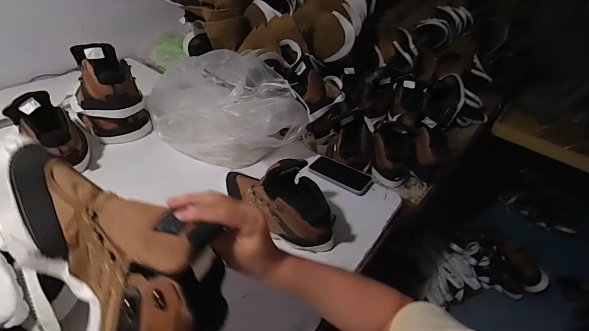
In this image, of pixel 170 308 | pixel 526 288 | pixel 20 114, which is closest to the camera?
pixel 170 308

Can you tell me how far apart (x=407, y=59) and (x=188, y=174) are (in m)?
1.03

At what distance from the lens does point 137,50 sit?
1.31 meters

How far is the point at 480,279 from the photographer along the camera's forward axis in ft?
4.76

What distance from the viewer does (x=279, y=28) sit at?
3.541 ft

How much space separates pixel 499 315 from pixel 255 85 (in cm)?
146.3

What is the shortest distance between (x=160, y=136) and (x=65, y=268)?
540 millimetres

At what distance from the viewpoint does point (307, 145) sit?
97.5 cm

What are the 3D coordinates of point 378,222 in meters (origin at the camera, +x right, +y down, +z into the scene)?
(0.191, 0.129, 0.719)

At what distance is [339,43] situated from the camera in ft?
4.02

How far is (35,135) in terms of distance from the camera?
0.68 meters

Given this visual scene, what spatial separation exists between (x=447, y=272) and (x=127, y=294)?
1353 mm

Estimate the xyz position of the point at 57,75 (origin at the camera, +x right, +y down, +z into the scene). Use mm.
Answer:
(-845, -320, 1124)

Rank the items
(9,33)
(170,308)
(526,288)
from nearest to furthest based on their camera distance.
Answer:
(170,308) → (9,33) → (526,288)

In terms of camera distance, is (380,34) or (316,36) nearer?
(316,36)

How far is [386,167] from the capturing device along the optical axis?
905 millimetres

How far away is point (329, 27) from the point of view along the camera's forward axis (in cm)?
121.6

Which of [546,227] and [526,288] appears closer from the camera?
[526,288]

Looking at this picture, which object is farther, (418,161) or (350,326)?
(418,161)

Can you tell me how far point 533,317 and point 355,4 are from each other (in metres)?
1.54

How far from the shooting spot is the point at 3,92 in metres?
1.02

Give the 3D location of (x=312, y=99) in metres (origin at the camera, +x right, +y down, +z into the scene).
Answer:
(0.056, -0.202, 0.955)

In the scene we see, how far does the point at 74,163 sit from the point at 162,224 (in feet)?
1.89
